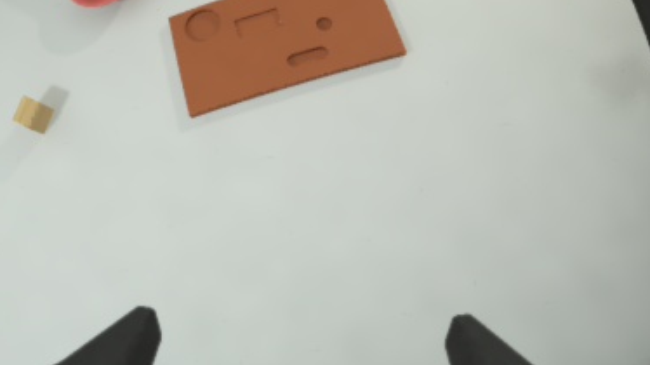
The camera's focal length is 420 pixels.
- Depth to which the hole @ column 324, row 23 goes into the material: 0.6 centimeters
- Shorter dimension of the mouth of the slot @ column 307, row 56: 1.3 centimeters
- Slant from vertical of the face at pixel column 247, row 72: 90°
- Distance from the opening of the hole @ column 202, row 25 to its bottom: 0.5 centimeters
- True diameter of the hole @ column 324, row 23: 1.5 centimeters
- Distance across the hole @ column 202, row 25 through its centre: 3.7 centimeters
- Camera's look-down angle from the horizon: 83°
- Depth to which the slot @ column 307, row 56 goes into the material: 0.6 centimeters
